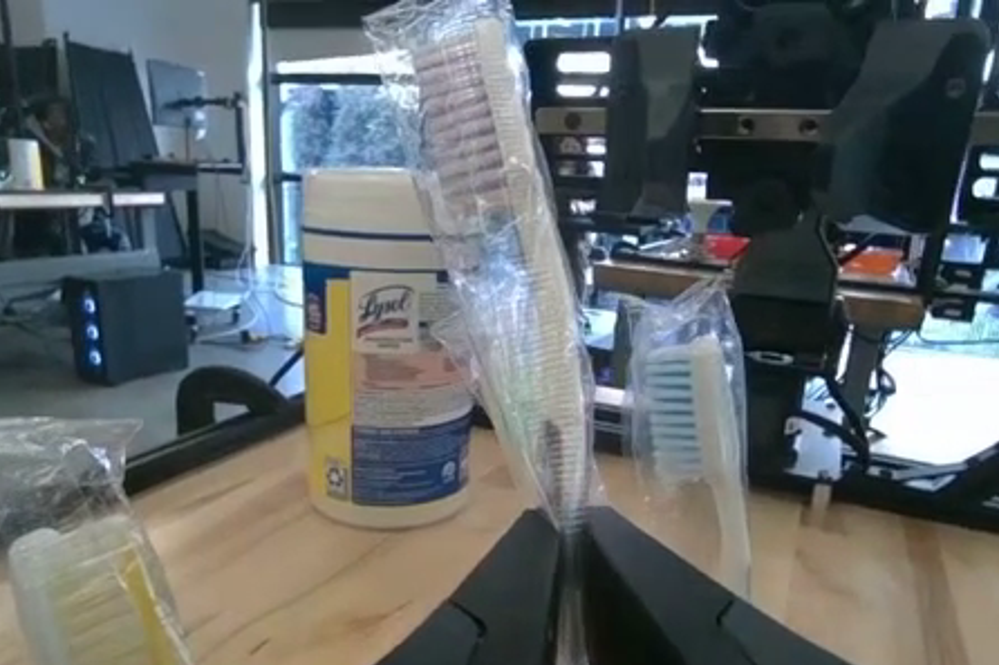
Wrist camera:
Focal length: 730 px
The depth at the toothbrush @ (688, 399) is 5.5 inches.
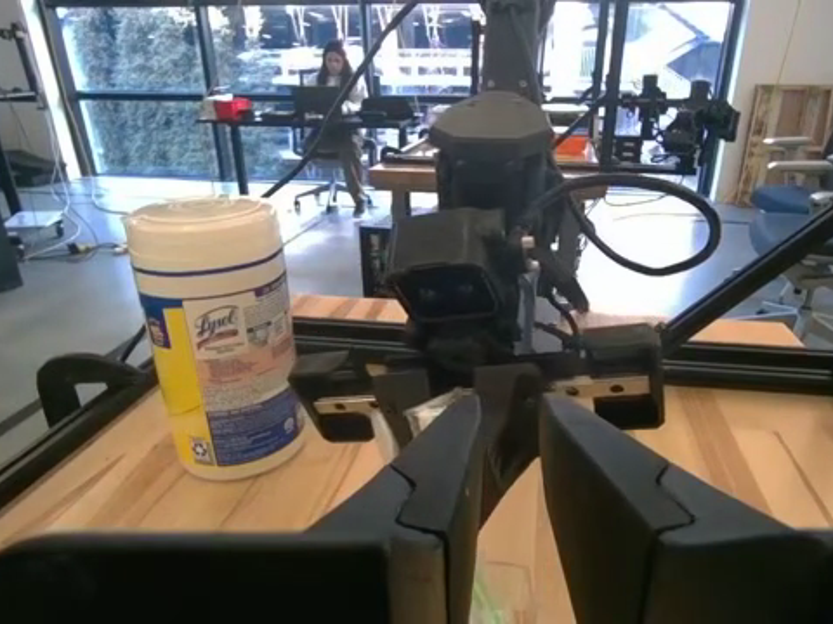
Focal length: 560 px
The depth at the blue label @ (254, 430) is 17.7 inches.
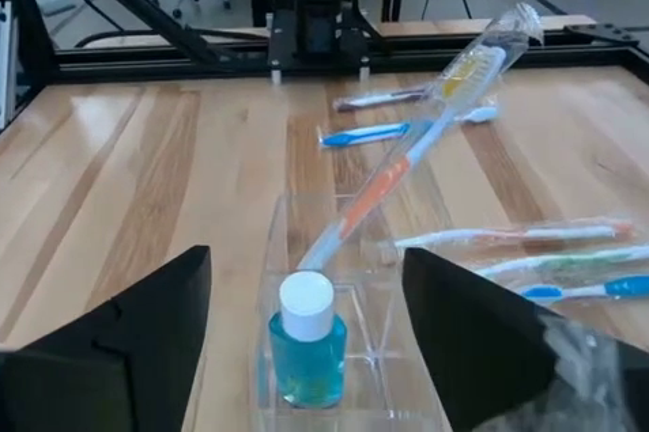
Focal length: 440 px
The depth at the blue-bristled brush @ (636, 287) is 10.9 inches.
